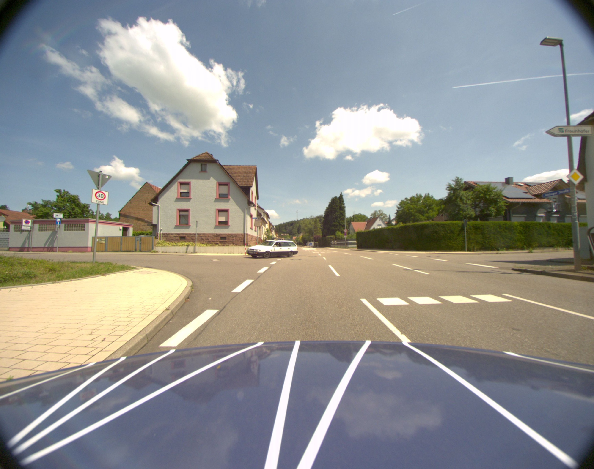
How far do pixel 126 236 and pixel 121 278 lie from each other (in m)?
22.0

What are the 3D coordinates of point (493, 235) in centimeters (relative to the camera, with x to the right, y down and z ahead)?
(1926, -9, 2058)

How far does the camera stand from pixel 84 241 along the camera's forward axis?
67.1ft

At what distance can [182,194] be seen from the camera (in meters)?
21.6

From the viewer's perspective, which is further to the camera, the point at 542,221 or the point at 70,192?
the point at 70,192

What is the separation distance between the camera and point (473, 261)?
14.1 m

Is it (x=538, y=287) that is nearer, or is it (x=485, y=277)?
(x=538, y=287)

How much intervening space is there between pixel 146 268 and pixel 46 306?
6553mm

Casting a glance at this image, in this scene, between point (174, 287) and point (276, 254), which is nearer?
point (174, 287)

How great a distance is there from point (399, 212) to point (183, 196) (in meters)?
67.1

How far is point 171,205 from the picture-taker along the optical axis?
22.0 metres

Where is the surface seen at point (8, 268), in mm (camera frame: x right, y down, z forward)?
(-9169, 1005, 6597)

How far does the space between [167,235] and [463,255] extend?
94.7 feet

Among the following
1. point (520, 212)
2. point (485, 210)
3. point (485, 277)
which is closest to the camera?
point (485, 277)

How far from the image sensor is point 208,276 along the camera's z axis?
880 centimetres

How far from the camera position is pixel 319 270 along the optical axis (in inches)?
438

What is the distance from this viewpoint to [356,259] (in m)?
17.6

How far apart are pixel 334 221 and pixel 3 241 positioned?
5360 centimetres

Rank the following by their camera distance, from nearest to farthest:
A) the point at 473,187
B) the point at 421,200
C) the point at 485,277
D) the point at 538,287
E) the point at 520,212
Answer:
the point at 538,287 < the point at 485,277 < the point at 520,212 < the point at 473,187 < the point at 421,200

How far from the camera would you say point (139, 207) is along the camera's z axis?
31.2m

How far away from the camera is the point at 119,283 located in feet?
22.7

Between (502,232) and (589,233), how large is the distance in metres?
11.8

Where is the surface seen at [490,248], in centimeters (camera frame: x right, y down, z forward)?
(1909, 119, 2066)
